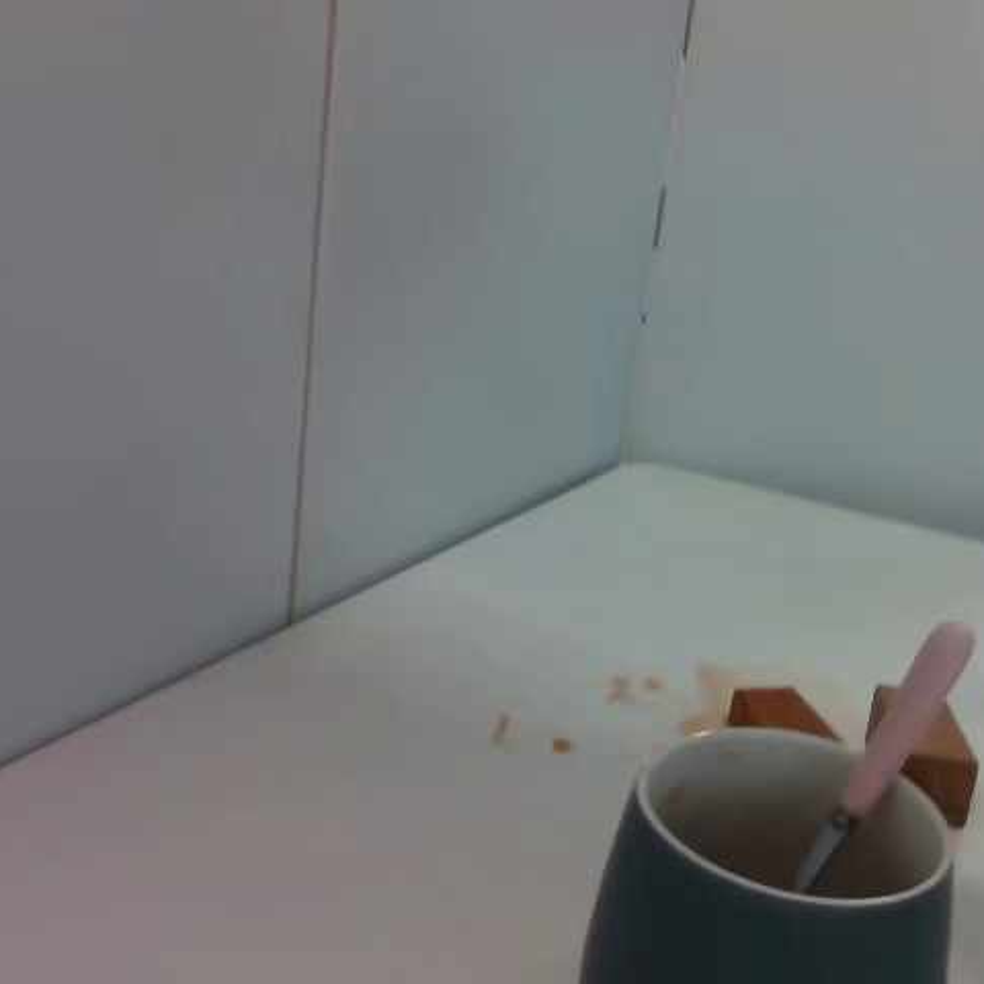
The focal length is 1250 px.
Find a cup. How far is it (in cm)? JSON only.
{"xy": [765, 915], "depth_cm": 27.1}
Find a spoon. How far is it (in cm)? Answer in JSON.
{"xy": [903, 720], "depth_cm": 33.0}
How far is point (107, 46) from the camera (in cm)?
41.5
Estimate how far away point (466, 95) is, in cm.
62.9
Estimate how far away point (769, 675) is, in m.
0.609
